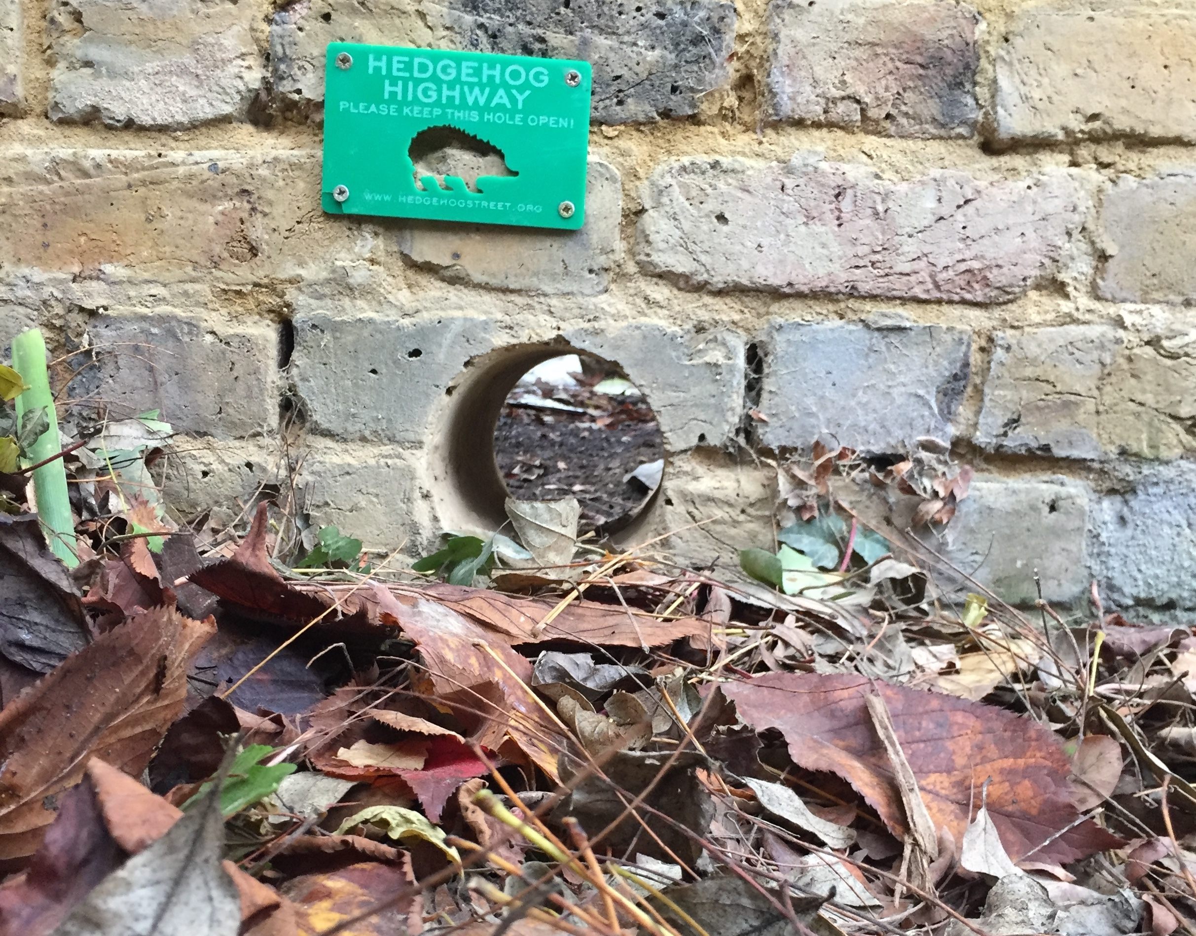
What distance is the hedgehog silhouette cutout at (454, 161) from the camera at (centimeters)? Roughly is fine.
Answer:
57
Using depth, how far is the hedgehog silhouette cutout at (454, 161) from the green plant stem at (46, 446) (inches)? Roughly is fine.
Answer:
9
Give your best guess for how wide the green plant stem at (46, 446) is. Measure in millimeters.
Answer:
14
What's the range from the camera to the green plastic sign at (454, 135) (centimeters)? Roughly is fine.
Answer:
57
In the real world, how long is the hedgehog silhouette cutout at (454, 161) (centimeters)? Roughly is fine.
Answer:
6
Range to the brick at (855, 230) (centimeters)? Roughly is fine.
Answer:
57
